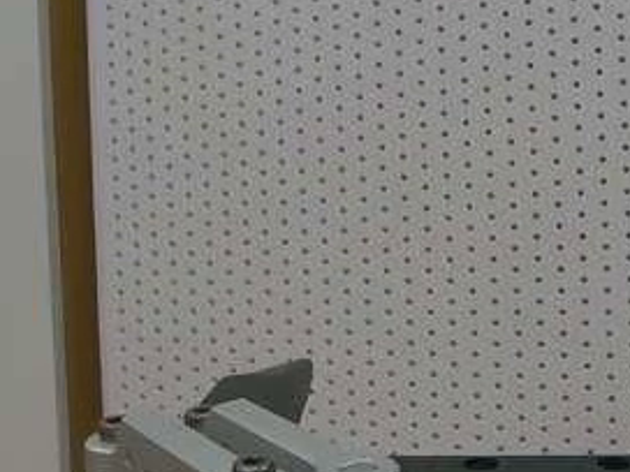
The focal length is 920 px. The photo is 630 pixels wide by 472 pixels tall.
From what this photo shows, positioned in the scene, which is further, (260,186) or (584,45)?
(260,186)

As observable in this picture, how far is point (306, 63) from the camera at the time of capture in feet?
2.362

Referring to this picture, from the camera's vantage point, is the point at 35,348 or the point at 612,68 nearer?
the point at 612,68

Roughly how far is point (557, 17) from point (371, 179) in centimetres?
18.7

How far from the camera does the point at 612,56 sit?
2.037 feet

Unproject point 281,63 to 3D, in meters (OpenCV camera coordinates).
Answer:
(-0.025, -0.136, 0.729)

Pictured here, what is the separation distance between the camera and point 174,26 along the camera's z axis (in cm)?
76.6

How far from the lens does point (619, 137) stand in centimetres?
62.3

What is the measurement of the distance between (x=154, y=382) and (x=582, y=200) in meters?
0.389

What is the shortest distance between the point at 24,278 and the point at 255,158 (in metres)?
0.264

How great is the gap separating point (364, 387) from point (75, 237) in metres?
0.317

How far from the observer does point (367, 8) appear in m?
0.696

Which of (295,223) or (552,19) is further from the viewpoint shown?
(295,223)

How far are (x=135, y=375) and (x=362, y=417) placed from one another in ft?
0.668

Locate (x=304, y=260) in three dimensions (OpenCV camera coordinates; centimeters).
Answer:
(-0.6, 1.9, 73.4)

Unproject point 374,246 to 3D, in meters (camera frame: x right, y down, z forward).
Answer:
(0.047, 0.008, 0.708)

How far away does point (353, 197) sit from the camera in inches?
28.04

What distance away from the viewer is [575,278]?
0.644m

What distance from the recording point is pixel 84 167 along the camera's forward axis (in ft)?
2.877

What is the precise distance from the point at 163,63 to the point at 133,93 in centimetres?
3.7

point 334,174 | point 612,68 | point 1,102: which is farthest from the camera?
point 1,102

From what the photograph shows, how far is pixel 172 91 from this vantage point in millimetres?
772

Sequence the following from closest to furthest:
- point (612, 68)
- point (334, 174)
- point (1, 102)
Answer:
point (612, 68)
point (334, 174)
point (1, 102)
